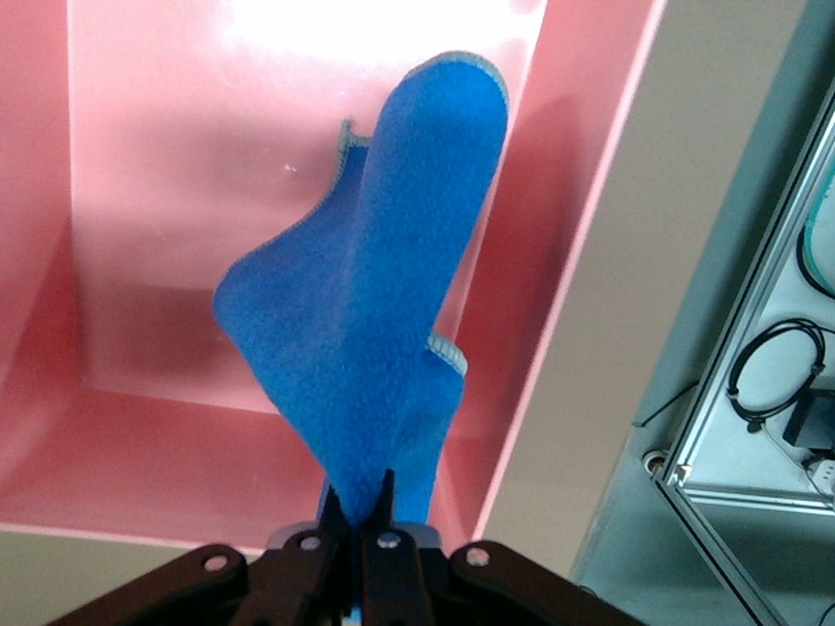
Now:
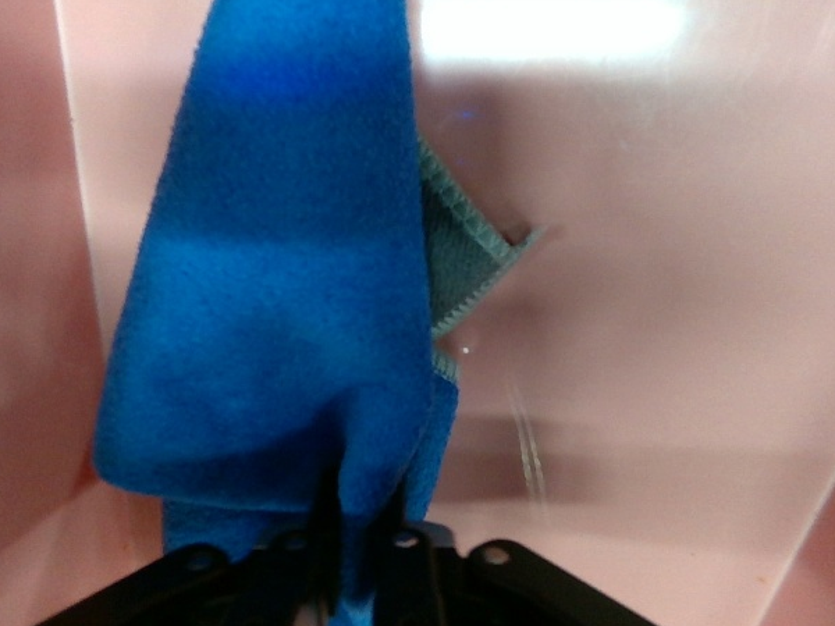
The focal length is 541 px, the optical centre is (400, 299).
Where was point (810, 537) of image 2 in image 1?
[471, 296]
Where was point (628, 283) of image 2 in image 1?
hidden
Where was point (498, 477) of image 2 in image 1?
hidden
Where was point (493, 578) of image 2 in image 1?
on the gripper
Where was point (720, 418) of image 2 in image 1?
hidden
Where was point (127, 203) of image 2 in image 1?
[101, 89]
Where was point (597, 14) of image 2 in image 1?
[354, 16]
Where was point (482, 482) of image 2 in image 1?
hidden
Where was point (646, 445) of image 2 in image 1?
hidden
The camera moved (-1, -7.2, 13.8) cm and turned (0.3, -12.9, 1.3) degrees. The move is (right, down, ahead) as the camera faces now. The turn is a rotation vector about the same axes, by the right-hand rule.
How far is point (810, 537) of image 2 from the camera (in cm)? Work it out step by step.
In image 1: (471, 296)
Lens distortion: small
Corrected for the turn = (471, 296) rotated by (-0.3, 12.9, -1.3) degrees = (601, 296)
Shift in y = 296 - 537 = -241 px
Pixels from centre = 296 - 299 = -3 px
Depth = (focal length * move down - pixels from centre * move ahead) / shift = (541 * (-7.2) - (-3) * 13.8) / (-241) = (-3895.2 - (-41.4)) / (-241) = -3853.8 / (-241) = 16.0 cm
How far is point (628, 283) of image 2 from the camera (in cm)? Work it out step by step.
In image 1: hidden, so can't triangulate
Depth by eye ≈ 13.8 cm
